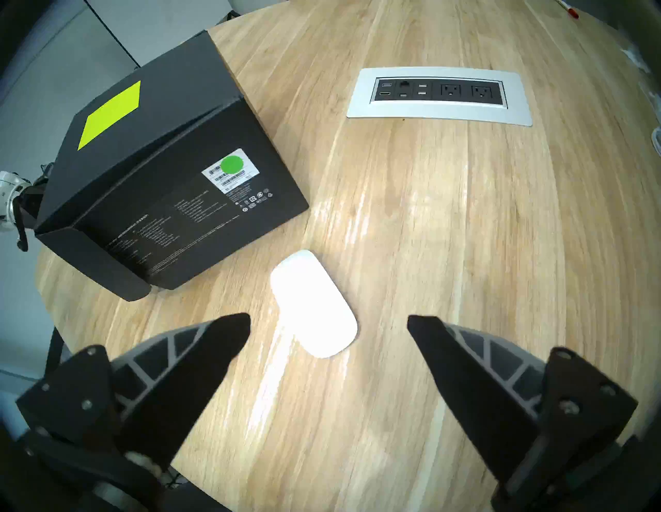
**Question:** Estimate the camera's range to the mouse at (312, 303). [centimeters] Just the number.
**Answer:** 25

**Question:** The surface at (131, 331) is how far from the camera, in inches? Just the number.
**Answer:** 12

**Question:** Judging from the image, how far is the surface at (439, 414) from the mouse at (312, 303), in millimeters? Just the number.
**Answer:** 150

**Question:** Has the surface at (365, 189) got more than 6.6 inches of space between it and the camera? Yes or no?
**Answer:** yes

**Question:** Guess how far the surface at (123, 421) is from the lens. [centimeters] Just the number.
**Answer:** 4

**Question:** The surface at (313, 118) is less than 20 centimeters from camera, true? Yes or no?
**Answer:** no

